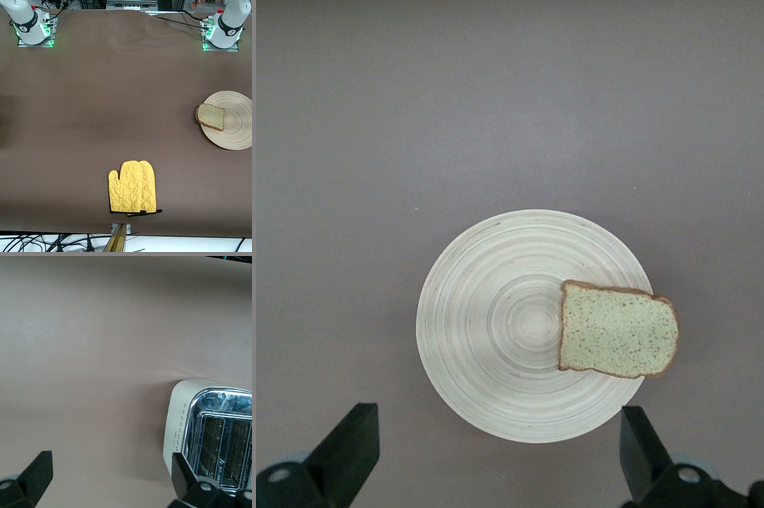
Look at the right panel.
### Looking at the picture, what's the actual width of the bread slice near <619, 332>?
0.140 metres

